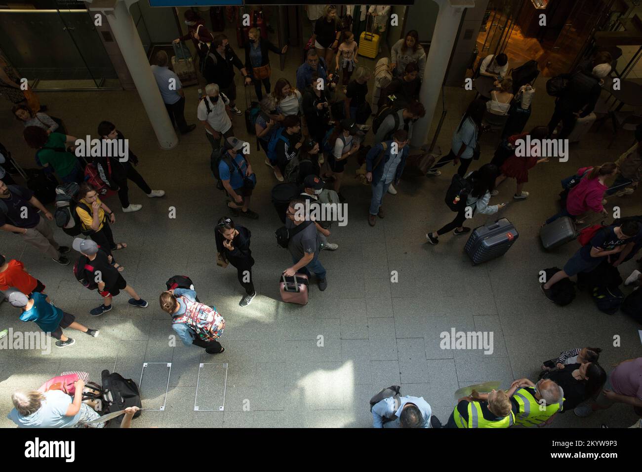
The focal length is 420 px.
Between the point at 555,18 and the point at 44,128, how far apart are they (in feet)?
36.3

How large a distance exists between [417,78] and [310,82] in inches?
70.2

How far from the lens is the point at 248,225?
6594 mm

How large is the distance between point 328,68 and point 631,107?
20.5 ft

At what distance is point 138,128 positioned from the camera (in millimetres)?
8055

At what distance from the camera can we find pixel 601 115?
8.17m

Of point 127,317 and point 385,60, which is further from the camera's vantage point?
point 385,60

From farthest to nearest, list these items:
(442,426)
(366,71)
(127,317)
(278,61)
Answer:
(278,61), (366,71), (127,317), (442,426)

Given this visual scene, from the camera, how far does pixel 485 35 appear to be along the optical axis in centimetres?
989

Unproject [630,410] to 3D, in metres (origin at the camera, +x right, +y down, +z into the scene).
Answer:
(3.76, 2.11, 5.05)

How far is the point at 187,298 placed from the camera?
443 centimetres

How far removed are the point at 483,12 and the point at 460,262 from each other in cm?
512

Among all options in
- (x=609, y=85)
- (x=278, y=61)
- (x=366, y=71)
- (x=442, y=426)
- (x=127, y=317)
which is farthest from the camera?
(x=278, y=61)

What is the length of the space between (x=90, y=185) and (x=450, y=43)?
5642 millimetres

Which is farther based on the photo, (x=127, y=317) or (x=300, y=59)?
(x=300, y=59)

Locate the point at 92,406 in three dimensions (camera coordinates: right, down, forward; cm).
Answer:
(-253, 189, 461)

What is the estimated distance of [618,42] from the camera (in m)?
8.59

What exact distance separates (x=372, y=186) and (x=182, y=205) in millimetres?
3122

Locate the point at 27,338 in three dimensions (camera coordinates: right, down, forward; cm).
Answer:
(-379, 133, 538)

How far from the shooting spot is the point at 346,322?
5625 mm

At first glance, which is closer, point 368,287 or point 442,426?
point 442,426

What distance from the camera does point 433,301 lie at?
584 centimetres

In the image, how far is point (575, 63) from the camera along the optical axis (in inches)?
358
